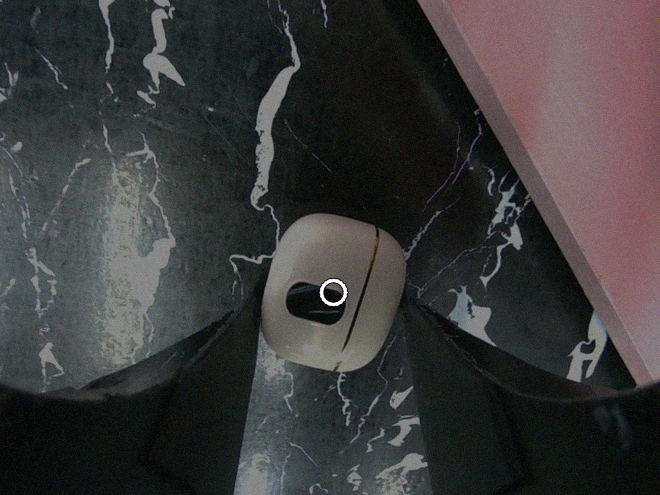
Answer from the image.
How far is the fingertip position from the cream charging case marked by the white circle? 2 cm
